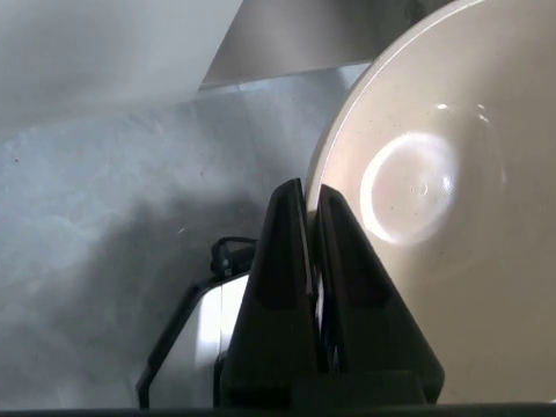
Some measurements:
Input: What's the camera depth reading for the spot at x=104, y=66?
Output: Roughly 0.394 m.
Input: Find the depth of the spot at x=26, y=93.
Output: It's 0.411 m away.
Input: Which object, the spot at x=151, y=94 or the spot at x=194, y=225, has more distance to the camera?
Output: That's the spot at x=194, y=225.
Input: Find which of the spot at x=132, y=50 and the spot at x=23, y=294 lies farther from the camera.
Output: The spot at x=23, y=294 is the more distant one.
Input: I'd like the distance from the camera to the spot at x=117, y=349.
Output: 0.672 m, roughly.
